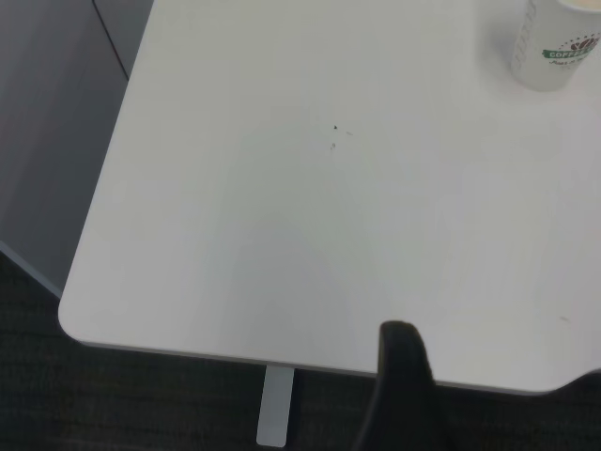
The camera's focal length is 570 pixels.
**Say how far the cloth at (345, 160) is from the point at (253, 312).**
not in the image

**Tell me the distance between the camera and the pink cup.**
no pink cup visible

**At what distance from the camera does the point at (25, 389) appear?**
approximately 134.8 cm

